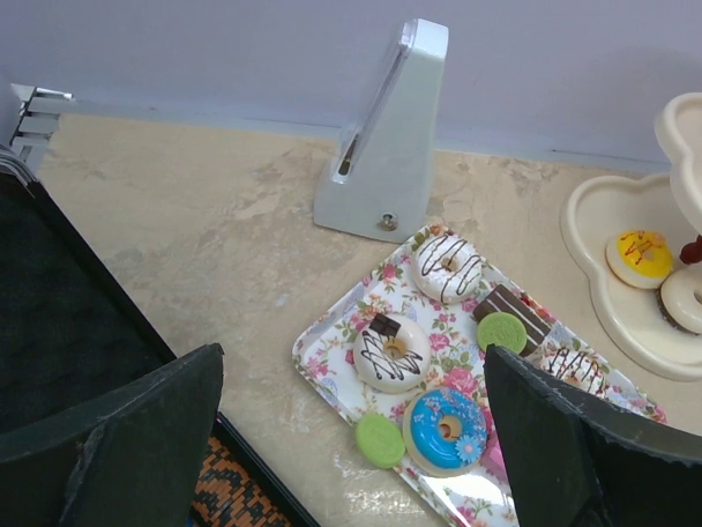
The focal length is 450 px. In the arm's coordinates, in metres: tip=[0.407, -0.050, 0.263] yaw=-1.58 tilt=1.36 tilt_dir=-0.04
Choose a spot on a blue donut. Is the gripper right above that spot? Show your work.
Blue donut: pixel (447, 421)
Spot straight below the gripper: (318, 461)
Gap right in the picture ≈ 0.099 m
Gap up in the picture ≈ 0.027 m
Picture right, in the arm's axes = (cos(yaw), sin(yaw)) = (cos(-1.58), sin(-1.58)) = (-0.009, -1.000)
Picture up, in the arm's axes = (-sin(yaw), cos(yaw)) = (1.000, -0.009)
Move = gap right * picture right + gap up * picture up = 0.099 * (-0.009, -1.000) + 0.027 * (1.000, -0.009) = (0.026, -0.099) m
Goal = tip + move = (0.407, -0.050) + (0.026, -0.099) = (0.433, -0.149) m
Length of the move = sqrt(0.026^2 + (-0.099)^2) = 0.102 m
Lined up (within 0.02 m)? 0.102 >= 0.02, so no
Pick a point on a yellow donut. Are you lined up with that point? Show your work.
Yellow donut: pixel (637, 254)
Spot straight below the gripper: (318, 461)
Gap right in the picture ≈ 0.321 m
Gap up in the picture ≈ 0.204 m
Picture right, in the arm's axes = (cos(yaw), sin(yaw)) = (cos(-1.58), sin(-1.58)) = (-0.009, -1.000)
Picture up, in the arm's axes = (-sin(yaw), cos(yaw)) = (1.000, -0.009)
Move = gap right * picture right + gap up * picture up = 0.321 * (-0.009, -1.000) + 0.204 * (1.000, -0.009) = (0.201, -0.323) m
Goal = tip + move = (0.407, -0.050) + (0.201, -0.323) = (0.608, -0.373) m
Length of the move = sqrt(0.201^2 + (-0.323)^2) = 0.380 m
Lined up (within 0.02 m)? 0.380 >= 0.02, so no
